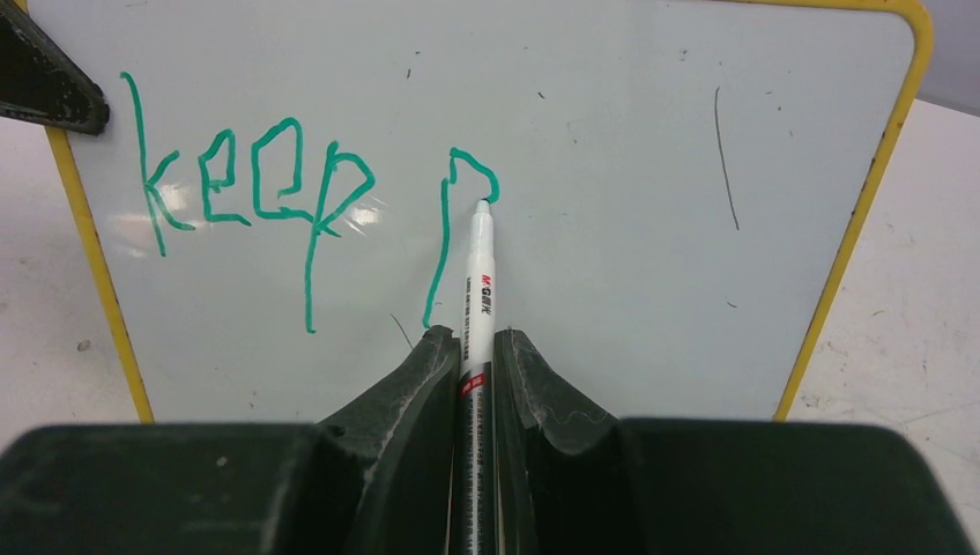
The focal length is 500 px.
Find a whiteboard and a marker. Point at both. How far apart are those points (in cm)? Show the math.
Whiteboard: pixel (589, 98), depth ≈ 16.9 cm
Marker: pixel (474, 473), depth ≈ 11.1 cm
Gap in the image plane ≈ 11.1 cm
Depth gap = 16.9 − 11.1 = 5.8 cm
Total distance = √(gap in the image plane² + depth gap²) = √(11.1² + 5.8²) = 12.5 cm
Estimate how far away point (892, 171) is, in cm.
40.0
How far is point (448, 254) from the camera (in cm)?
19.5
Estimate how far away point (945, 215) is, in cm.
38.0
